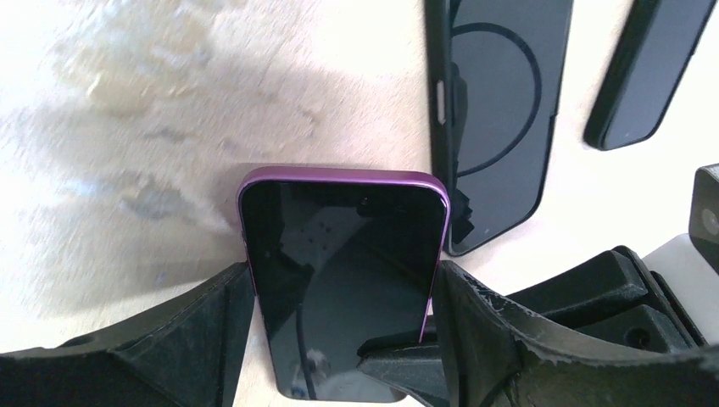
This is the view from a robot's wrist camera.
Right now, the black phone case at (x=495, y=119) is 9.8 cm from the gripper tips.
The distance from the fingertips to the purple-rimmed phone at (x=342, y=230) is 2.6 cm.
